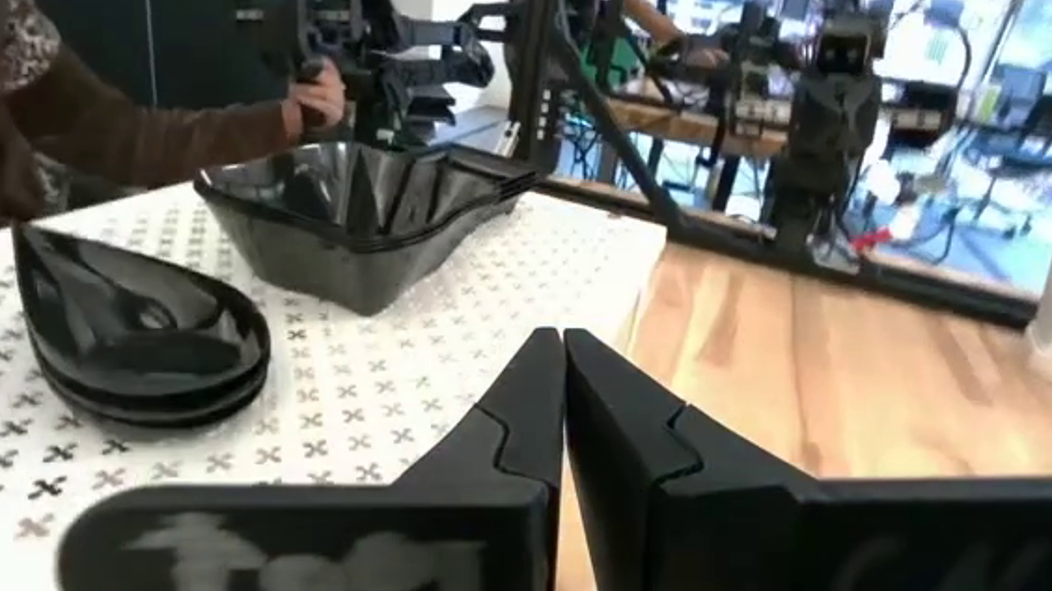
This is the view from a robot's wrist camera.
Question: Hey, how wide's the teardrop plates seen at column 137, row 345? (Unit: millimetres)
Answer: 61

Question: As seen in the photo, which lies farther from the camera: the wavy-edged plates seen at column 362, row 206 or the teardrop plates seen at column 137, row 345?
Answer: wavy-edged plates

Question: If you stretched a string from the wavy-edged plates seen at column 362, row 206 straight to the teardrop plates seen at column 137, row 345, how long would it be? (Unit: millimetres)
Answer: 137

